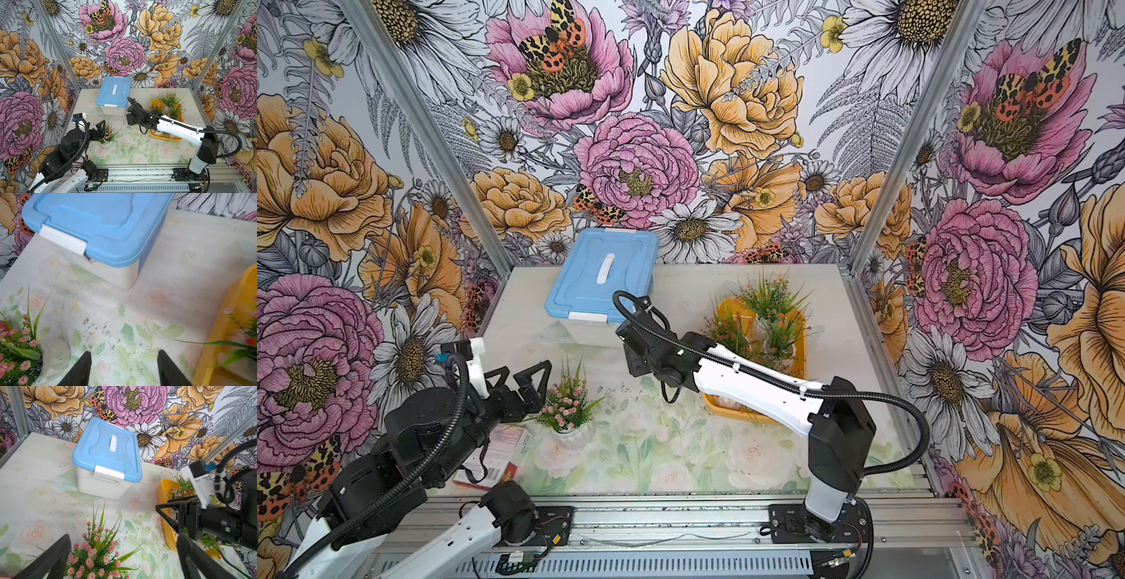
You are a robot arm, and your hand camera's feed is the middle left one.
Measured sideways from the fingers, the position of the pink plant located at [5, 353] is 0.179 m left.
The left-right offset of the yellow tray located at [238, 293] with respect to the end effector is 0.223 m right.
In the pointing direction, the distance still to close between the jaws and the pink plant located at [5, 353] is 0.044 m.
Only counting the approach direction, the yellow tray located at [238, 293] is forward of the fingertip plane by 0.127 m.
